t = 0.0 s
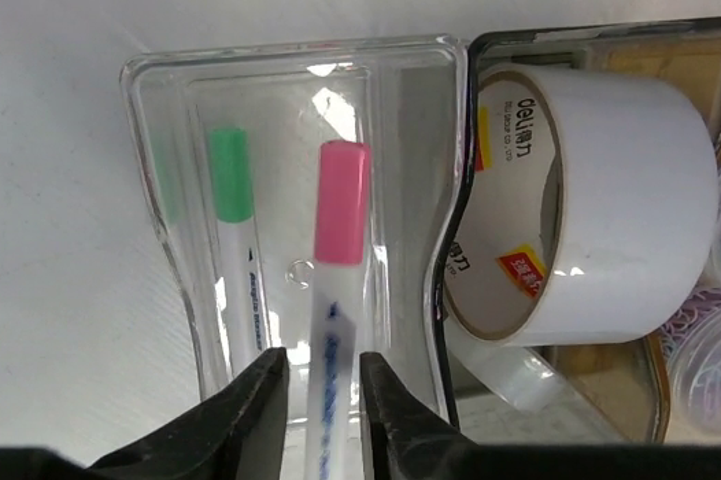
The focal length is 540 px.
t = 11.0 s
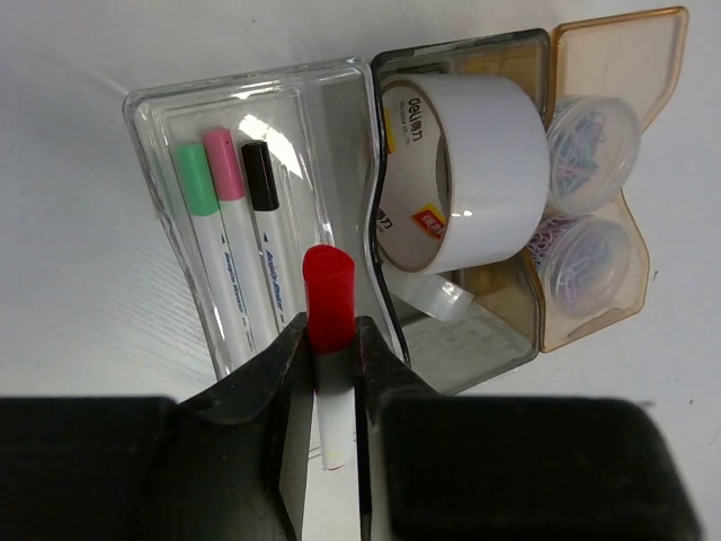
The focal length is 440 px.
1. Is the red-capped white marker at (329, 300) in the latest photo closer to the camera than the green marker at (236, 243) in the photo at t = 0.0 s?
Yes.
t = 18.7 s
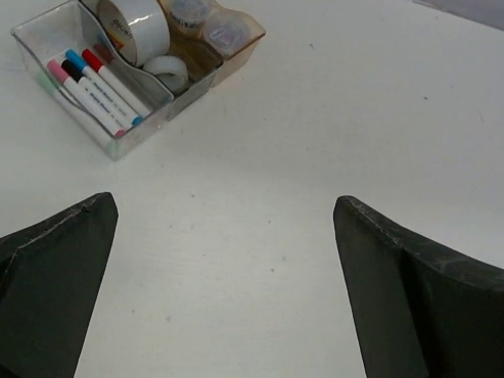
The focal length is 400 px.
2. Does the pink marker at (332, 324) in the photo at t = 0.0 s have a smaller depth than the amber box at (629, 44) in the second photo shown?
Yes.
